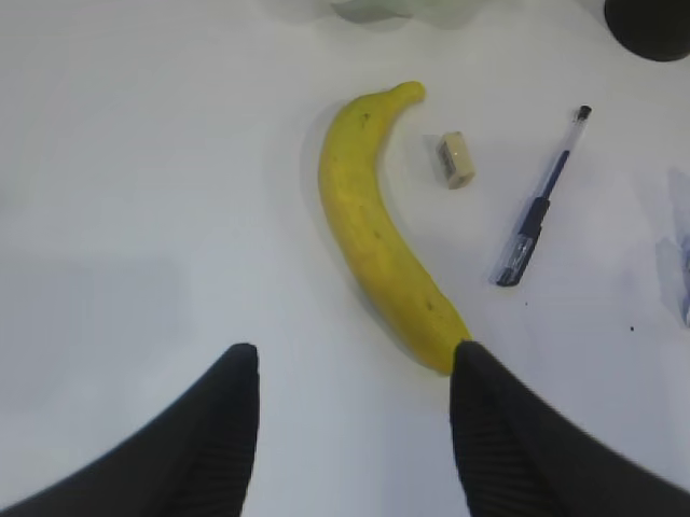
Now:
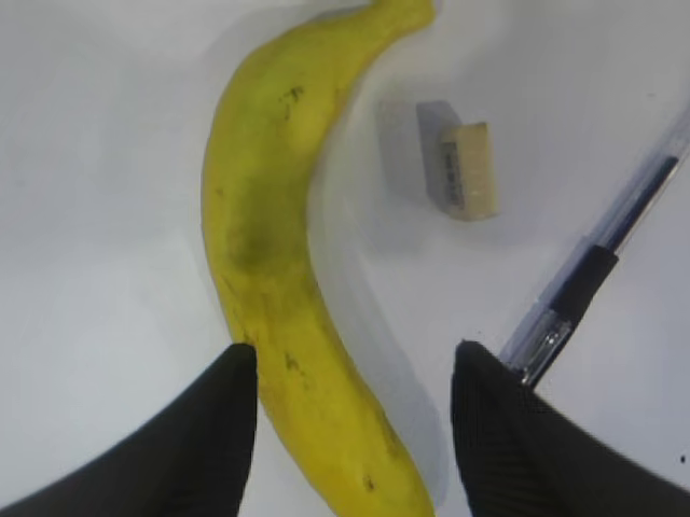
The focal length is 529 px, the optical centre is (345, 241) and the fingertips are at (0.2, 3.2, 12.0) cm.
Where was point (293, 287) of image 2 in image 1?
[374, 201]
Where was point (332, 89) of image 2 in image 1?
[382, 118]
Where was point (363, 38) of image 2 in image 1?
[393, 98]
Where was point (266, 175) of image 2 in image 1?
[356, 151]
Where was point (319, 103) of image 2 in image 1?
[377, 123]
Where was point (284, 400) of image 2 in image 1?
[375, 256]
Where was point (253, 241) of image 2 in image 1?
[352, 180]
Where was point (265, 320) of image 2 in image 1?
[361, 217]
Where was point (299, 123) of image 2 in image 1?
[368, 130]
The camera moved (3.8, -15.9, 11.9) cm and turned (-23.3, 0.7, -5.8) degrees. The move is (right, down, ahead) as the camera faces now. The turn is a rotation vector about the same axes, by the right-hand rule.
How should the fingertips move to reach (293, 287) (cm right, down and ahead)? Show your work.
Same point in image 1: (374, 201)
Lens distortion: small
Corrected for the turn = (374, 201) rotated by (23.3, -0.7, 5.8) degrees = (387, -32)
Disparity in y = -32 - 287 = -319 px
Pixels from centre = -32 - 241 = -273 px
Depth = (focal length * move down - pixels from centre * move ahead) / disparity = (529 * (-15.9) - (-273) * 11.9) / (-319) = (-8411.1 - (-3248.7)) / (-319) = -5162.4 / (-319) = 16.2 cm
Right of the camera = (x - centre x) * depth / focal length = (293 - 345) * 16.2 / 529 = -1.6 cm
Down from the camera = (y - centre y) * depth / focal length = (287 - 241) * 16.2 / 529 = 1.4 cm
Offset = (right, down, depth) - fingertips = (-1.6, 1.4, 16.2) - (0.2, 3.2, 12.0) = (-1.8, -1.8, 4.2) cm
If I closed now, would that point be between the fingertips? no
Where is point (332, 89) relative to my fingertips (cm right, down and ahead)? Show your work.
Same point in image 1: (382, 118)
Lens distortion: small
Corrected for the turn = (382, 118) rotated by (23.3, -0.7, 5.8) degrees = (410, -143)
Disparity in y = -143 - 89 = -232 px
Pixels from centre = -143 - 241 = -384 px
Depth = (focal length * move down - pixels from centre * move ahead) / disparity = (529 * (-15.9) - (-384) * 11.9) / (-232) = (-8411.1 - (-4569.6)) / (-232) = -3841.5 / (-232) = 16.6 cm
Right of the camera = (x - centre x) * depth / focal length = (332 - 345) * 16.6 / 529 = -0.4 cm
Down from the camera = (y - centre y) * depth / focal length = (89 - 241) * 16.6 / 529 = -4.8 cm
Offset = (right, down, depth) - fingertips = (-0.4, -4.8, 16.6) - (0.2, 3.2, 12.0) = (-0.6, -8.0, 4.6) cm
If I closed now, would that point be between the fingertips? no
